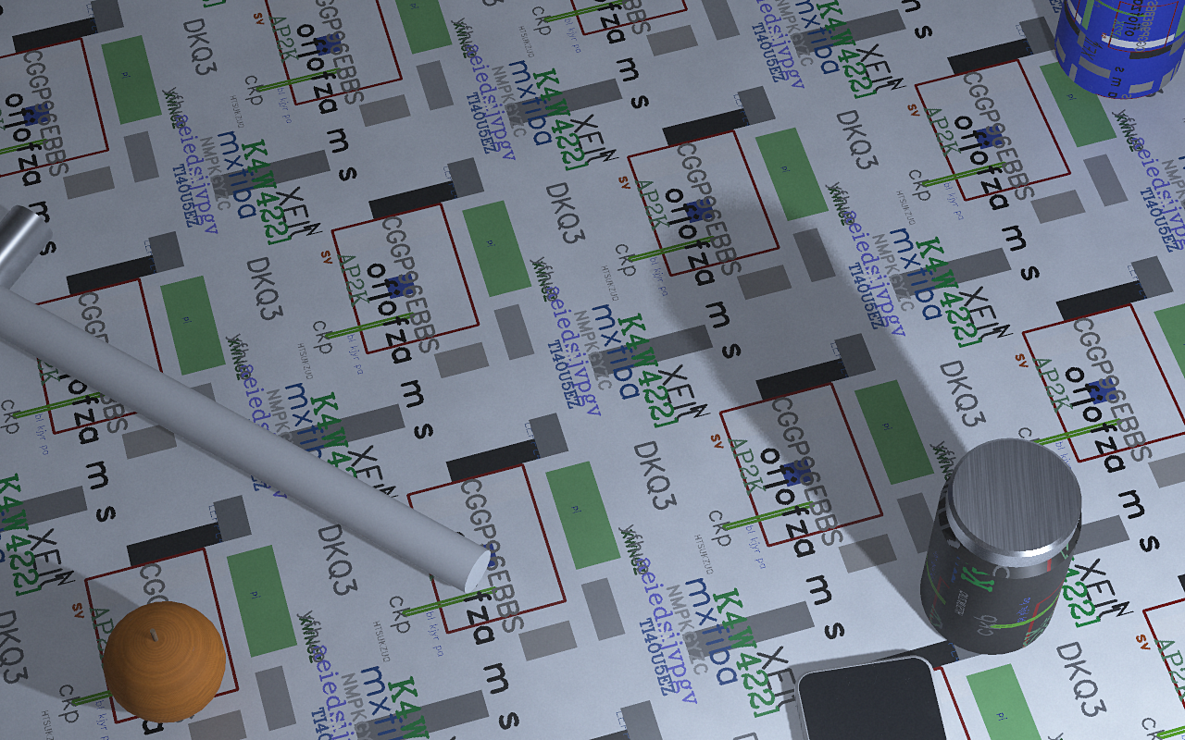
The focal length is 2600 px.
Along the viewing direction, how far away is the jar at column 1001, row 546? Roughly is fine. ~1.2 m
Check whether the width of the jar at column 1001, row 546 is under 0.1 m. Yes
